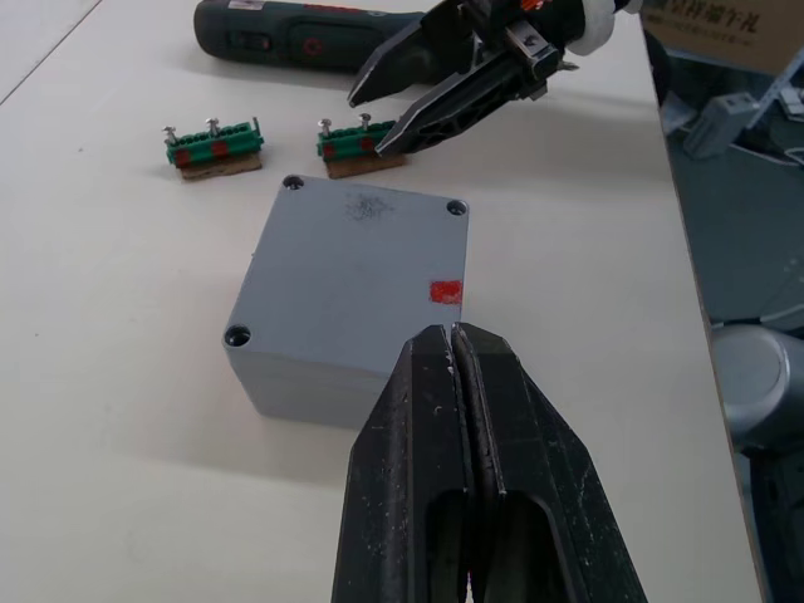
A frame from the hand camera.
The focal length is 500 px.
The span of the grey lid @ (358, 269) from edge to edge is 69 millimetres.
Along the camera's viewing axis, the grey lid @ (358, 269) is 165 millimetres out.
